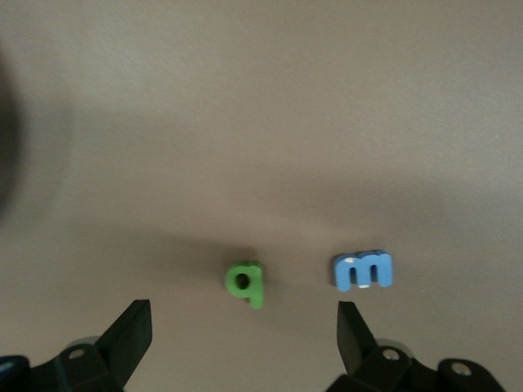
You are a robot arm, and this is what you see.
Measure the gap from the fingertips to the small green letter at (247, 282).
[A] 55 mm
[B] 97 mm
A

